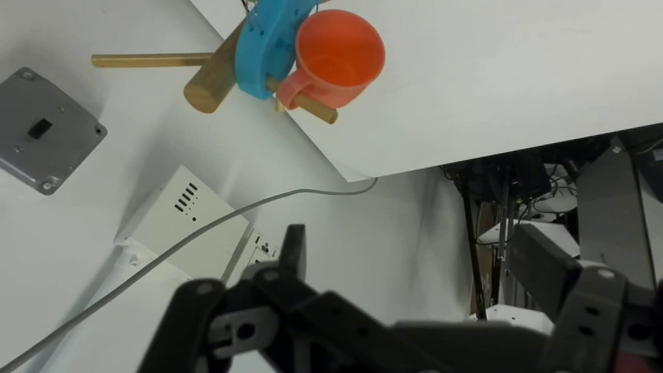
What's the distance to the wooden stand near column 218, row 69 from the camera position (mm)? 251 millimetres
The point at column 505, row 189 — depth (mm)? 1080 millimetres
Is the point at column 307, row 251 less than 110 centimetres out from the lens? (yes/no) yes
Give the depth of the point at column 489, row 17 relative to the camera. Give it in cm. 47.2 centimetres
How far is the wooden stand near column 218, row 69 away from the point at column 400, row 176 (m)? 0.987 metres
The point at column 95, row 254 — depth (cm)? 49.6 centimetres
